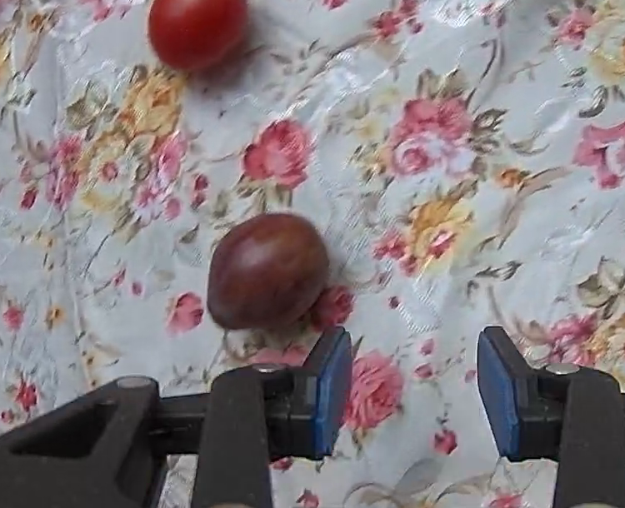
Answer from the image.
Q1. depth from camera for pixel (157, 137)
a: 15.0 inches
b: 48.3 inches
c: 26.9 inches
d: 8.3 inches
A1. d

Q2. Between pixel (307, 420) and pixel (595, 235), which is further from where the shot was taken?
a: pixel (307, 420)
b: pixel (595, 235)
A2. b

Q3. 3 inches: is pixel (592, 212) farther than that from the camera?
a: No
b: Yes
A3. b

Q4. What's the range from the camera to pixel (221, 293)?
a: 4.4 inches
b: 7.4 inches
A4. b

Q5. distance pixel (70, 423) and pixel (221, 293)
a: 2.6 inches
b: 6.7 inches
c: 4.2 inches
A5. c

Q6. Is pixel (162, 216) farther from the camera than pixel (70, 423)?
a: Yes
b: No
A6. a

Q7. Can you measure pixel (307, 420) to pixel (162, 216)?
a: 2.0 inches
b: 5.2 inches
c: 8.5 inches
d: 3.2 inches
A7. b

